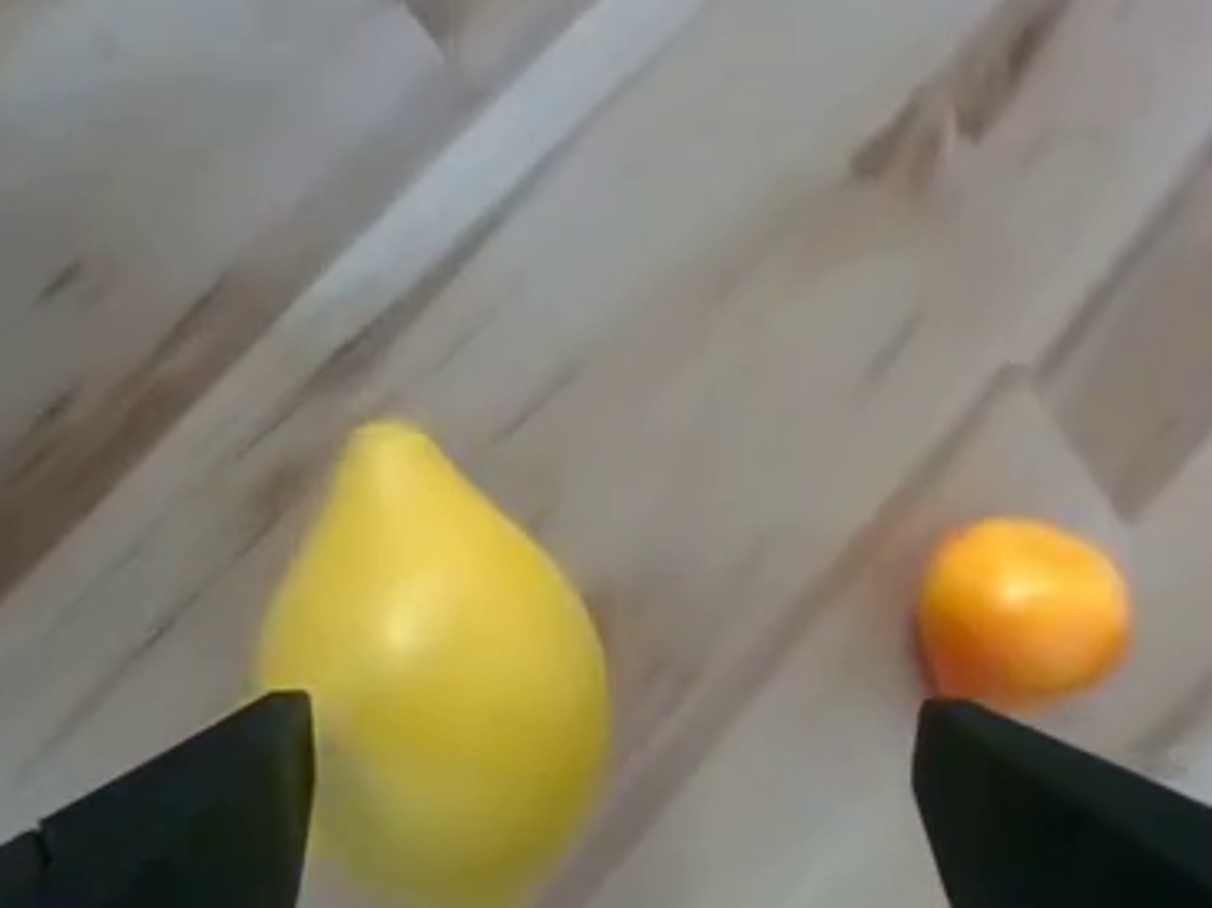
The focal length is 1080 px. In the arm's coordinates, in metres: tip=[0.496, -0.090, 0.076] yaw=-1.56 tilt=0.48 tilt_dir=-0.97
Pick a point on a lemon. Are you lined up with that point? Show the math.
Lemon: pixel (432, 717)
Spot straight below the gripper: (544, 716)
Error right in the image ≈ -0.013 m
Error up in the image ≈ 0.001 m
Image right, in the arm's axes = (cos(yaw), sin(yaw)) = (cos(-1.56), sin(-1.56)) = (0.011, -1.000)
Image up, in the arm's axes = (-sin(yaw), cos(yaw)) = (1.000, 0.011)
Move = error right · image right + error up · image up = -0.013 · (0.011, -1.000) + 0.001 · (1.000, 0.011) = (0.001, 0.013) m
Target = tip + move = (0.496, -0.090) + (0.001, 0.013) = (0.497, -0.077) m
Length of the move = √(0.001² + 0.013²) = 0.013 m
Lined up (within 0.02 m)? 0.013 < 0.02, so yes
